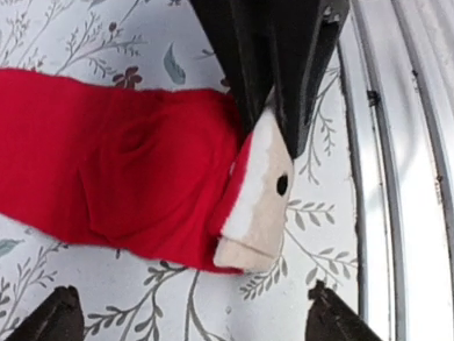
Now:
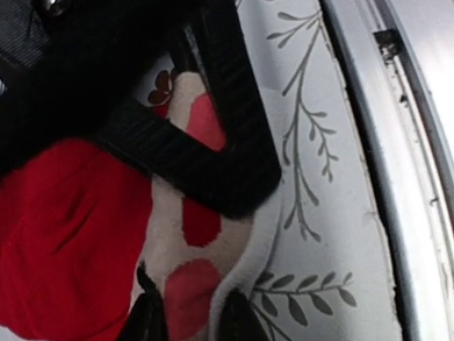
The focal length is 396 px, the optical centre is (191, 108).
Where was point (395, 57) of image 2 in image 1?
[373, 106]
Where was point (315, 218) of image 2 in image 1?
[317, 172]
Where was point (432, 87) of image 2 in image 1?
[391, 125]
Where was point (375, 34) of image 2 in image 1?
[367, 91]
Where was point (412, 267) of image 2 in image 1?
[367, 209]
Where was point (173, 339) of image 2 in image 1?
on the gripper
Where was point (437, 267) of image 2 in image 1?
[380, 212]
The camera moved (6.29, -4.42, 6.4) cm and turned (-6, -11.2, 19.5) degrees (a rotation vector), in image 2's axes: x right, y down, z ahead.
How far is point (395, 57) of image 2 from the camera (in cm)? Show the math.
Match in image 1: (373, 106)
Lens distortion: too large to triangulate
Estimated depth ≈ 10.6 cm
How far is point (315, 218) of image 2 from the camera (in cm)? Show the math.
Match in image 1: (317, 172)
Lens distortion: too large to triangulate
Estimated depth ≈ 10.0 cm
